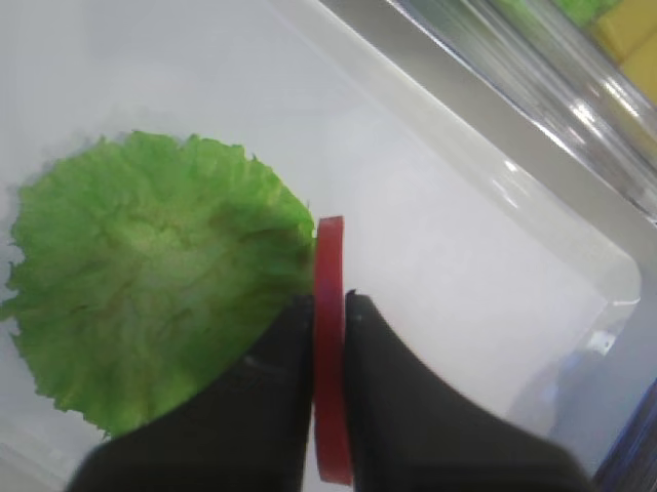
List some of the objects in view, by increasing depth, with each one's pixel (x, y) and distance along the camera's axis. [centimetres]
green lettuce leaf: [152, 263], 19.4 cm
yellow cheese slice: [621, 30], 21.4 cm

